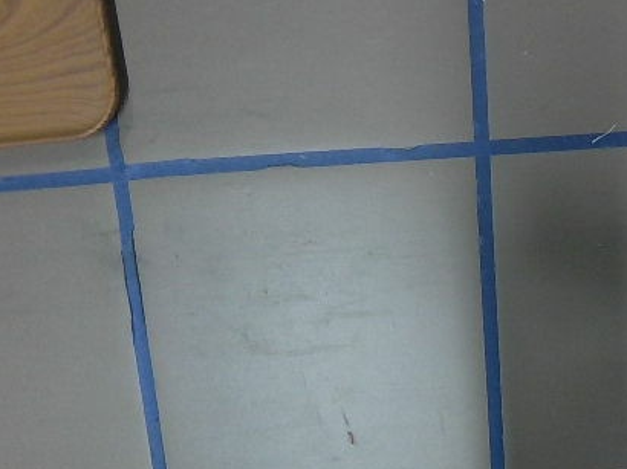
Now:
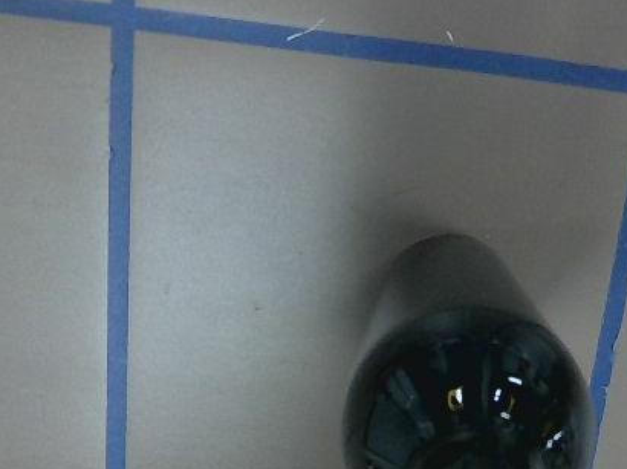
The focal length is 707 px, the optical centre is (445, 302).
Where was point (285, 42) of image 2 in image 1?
[590, 144]
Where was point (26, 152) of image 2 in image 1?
[424, 249]
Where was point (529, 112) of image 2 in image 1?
out of view
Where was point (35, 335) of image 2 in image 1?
[436, 375]
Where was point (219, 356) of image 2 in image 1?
[564, 368]
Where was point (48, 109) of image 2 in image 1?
[436, 218]
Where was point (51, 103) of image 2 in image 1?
[438, 214]
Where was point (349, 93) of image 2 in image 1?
out of view
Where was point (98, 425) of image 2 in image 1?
[483, 433]
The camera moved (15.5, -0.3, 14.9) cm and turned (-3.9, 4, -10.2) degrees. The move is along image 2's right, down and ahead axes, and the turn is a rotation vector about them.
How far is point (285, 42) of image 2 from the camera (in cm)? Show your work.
Match in image 1: (590, 144)
Lens distortion: small
Corrected for the turn = (590, 144) rotated by (3.9, -4, 10.2) degrees = (571, 119)
Disparity in x = 571 - 285 = 286 px
Pixels from centre = 571 - 445 = 126 px
Depth = (focal length * move right - pixels from centre * move ahead) / disparity = (707 * 15.5 - 126 * 14.9) / 286 = (10958.5 - 1877.4) / 286 = 9081.1 / 286 = 31.8 cm
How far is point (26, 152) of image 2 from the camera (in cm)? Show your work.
Match in image 1: (424, 249)
Lens distortion: small
Corrected for the turn = (424, 249) rotated by (3.9, -4, 10.2) degrees = (388, 193)
Disparity in x = 388 - 26 = 362 px
Pixels from centre = 388 - 445 = -57 px
Depth = (focal length * move right - pixels from centre * move ahead) / disparity = (707 * 15.5 - (-57) * 14.9) / 362 = (10958.5 - (-849.3)) / 362 = 11807.8 / 362 = 32.6 cm
